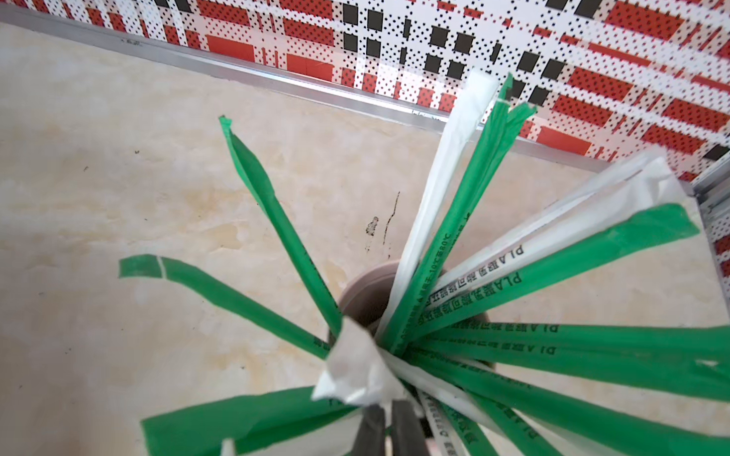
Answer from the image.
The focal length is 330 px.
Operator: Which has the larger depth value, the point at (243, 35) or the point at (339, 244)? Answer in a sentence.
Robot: I think the point at (243, 35).
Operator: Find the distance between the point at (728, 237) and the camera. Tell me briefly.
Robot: Depth: 39.5 centimetres.
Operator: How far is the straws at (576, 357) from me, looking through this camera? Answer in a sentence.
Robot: The camera is 12.9 centimetres from the straws at (576, 357).
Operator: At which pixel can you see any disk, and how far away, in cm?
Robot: I don't see any disk in this image.
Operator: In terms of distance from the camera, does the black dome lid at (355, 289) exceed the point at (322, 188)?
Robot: I'd need a view that shows the black dome lid, and this one doesn't.
